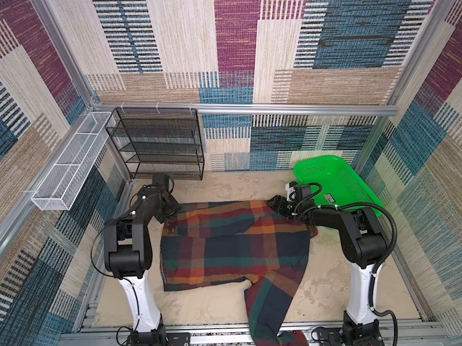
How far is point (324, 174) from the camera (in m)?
1.209
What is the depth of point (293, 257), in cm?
93.0
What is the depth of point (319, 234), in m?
1.001
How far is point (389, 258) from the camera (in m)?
0.945
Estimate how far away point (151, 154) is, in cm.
118.5
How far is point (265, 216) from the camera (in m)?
1.044
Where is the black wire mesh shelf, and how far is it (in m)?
(153, 143), 1.128 m
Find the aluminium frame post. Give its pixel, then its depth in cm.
(391, 105), 96.3 cm
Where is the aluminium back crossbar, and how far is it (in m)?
(391, 109), 0.963 m
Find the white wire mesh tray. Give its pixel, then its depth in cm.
(63, 183), 73.1 cm
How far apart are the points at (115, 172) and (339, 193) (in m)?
1.081
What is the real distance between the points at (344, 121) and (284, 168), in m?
0.361
